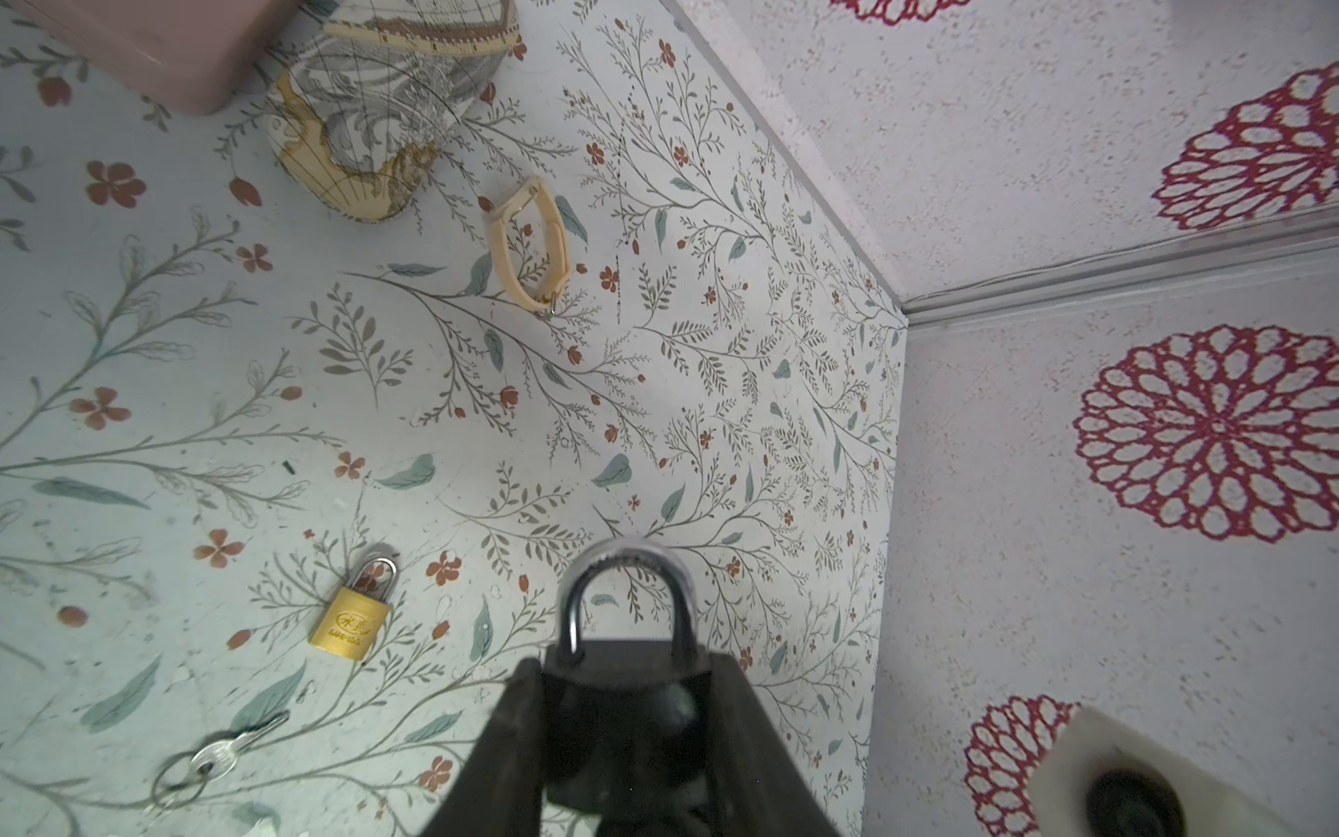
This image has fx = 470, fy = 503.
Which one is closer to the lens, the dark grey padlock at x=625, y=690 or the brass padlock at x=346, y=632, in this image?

the dark grey padlock

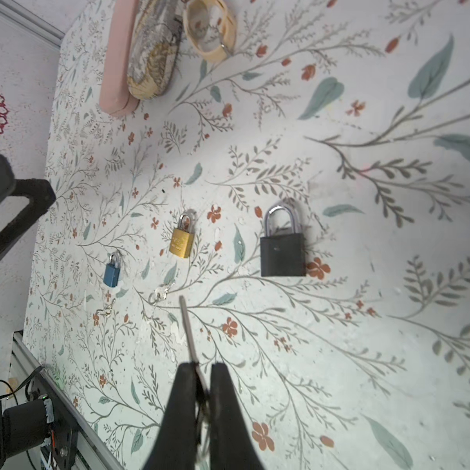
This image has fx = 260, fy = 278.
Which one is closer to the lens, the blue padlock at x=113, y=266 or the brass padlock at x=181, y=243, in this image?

the brass padlock

